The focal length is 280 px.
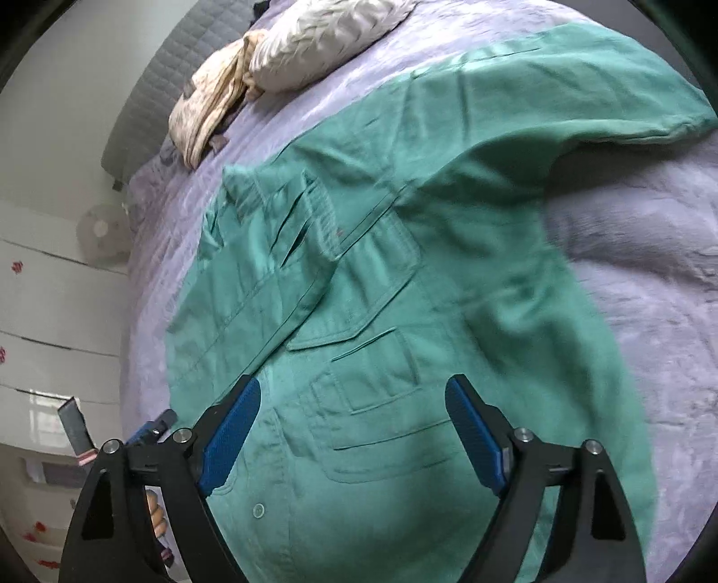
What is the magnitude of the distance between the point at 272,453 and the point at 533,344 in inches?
8.48

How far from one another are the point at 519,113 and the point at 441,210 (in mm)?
97

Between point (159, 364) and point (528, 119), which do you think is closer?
point (528, 119)

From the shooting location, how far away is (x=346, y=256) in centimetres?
20.3

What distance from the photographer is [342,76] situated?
0.284 m

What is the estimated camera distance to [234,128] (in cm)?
50.0

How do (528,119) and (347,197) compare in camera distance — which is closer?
(528,119)

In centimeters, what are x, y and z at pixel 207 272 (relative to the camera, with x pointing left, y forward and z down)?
(19.6, 33.2, -4.4)

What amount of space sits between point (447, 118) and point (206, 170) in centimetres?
53.7

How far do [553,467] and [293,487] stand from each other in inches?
7.43

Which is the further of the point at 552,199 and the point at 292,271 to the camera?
the point at 292,271

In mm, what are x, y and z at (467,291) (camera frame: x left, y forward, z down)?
(-63, 145, -8)

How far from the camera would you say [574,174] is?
0.109 m

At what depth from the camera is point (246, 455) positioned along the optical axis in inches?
8.92

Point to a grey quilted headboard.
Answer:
(179, 67)

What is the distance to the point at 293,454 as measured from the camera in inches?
7.68

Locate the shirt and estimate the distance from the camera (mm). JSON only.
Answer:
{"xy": [382, 314], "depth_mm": 177}

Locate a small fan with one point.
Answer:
(101,228)

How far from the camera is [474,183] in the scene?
0.431 feet

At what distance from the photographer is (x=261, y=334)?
0.821ft
